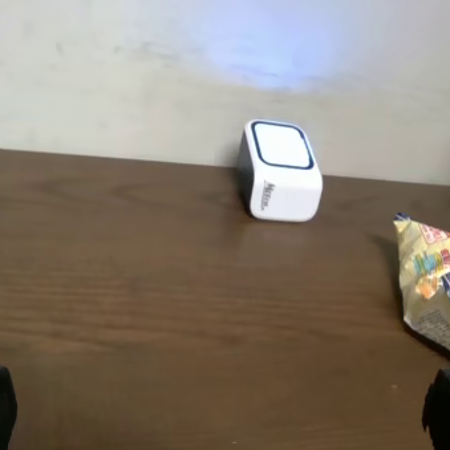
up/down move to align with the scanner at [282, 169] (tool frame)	down: 3.0 inches
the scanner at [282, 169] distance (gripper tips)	17.0 inches
